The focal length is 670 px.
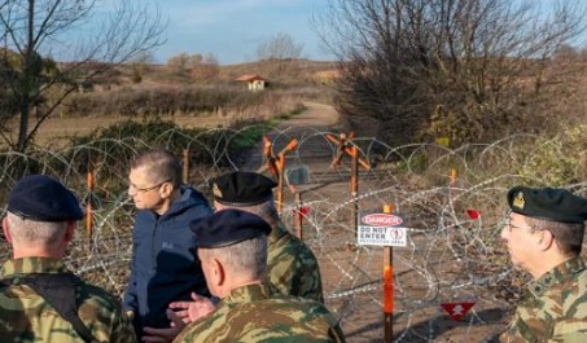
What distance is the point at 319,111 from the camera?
45324 millimetres

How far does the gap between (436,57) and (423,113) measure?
5.22ft

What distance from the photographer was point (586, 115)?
47.0 feet

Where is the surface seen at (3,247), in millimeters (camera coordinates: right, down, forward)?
(-3369, 888, 7510)

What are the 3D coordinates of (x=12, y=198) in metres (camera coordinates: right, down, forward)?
(-0.87, 0.08, 2.02)

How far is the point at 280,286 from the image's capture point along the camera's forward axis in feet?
9.81

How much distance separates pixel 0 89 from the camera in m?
11.5

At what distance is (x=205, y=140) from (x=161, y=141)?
8.35 feet

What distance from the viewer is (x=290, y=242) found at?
10.2ft

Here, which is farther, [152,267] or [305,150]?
[305,150]

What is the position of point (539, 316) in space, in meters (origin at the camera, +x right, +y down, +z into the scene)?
(0.89, 0.53, 2.52)

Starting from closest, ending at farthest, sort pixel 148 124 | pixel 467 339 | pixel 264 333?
1. pixel 264 333
2. pixel 467 339
3. pixel 148 124

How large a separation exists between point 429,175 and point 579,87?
4.34 meters

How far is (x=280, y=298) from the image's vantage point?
1909mm

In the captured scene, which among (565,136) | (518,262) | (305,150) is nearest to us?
(518,262)

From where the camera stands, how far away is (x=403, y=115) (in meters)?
20.1

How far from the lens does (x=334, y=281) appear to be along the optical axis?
822cm

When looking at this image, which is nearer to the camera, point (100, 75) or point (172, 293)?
point (172, 293)

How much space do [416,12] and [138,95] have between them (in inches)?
782

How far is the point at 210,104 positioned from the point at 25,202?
38430mm

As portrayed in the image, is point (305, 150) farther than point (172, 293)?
Yes

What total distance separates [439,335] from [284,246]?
387cm

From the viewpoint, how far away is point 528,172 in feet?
35.5
